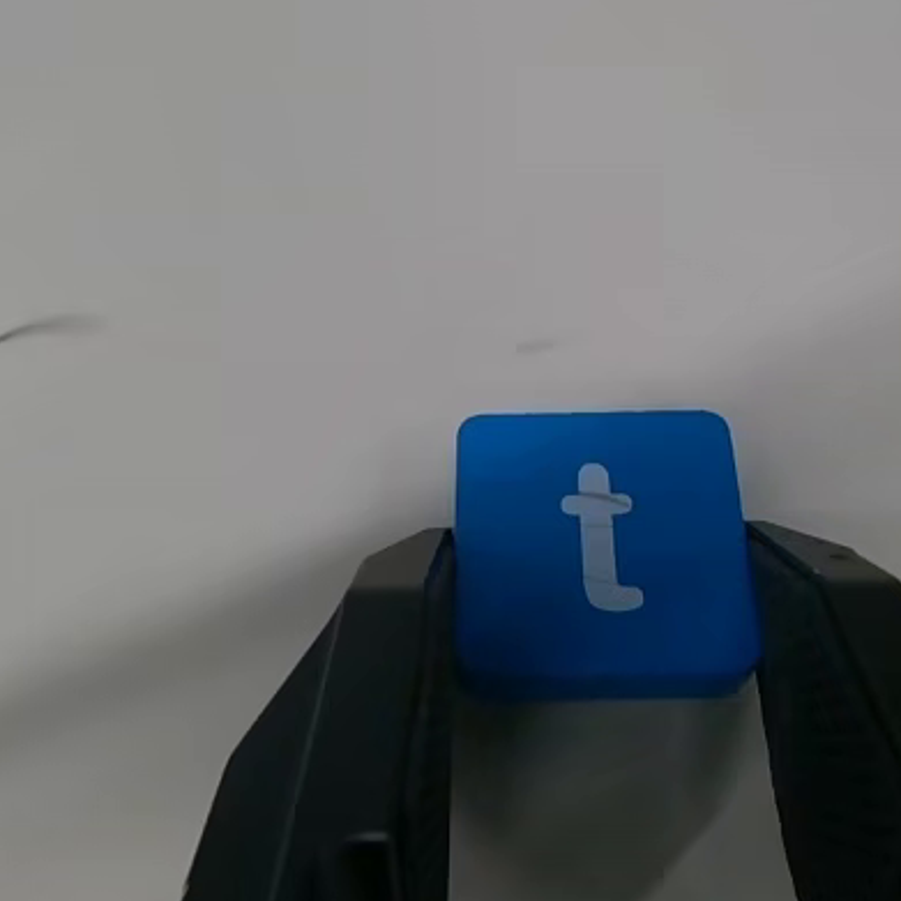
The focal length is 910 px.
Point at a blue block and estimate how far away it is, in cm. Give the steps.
Location: (600, 531)
Opposite edges: (457, 558), (745, 552)
Span in the image = √((745 − 457)² + (558 − 552)²) = 288 px
Real span ≈ 3.0 cm
Depth = focal length × real span ÷ span in the image = 910 × 3.0 ÷ 288 = 9.5 cm
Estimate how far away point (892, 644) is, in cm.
7.0
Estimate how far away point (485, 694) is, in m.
0.09
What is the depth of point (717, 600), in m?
0.09
